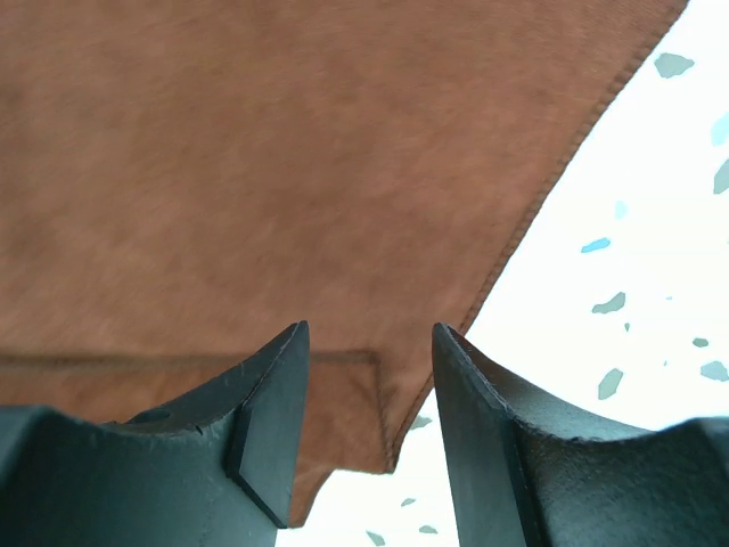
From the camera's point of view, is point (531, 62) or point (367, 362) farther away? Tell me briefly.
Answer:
When point (367, 362) and point (531, 62) are compared by camera distance, the farther is point (367, 362).
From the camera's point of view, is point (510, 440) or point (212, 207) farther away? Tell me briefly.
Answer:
When point (212, 207) and point (510, 440) are compared by camera distance, the farther is point (212, 207).
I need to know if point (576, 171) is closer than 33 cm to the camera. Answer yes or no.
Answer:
Yes.
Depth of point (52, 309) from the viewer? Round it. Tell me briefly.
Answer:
From the viewpoint of this photo, point (52, 309) is 20 cm away.
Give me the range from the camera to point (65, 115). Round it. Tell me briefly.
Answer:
From the lens, point (65, 115) is about 18 cm away.
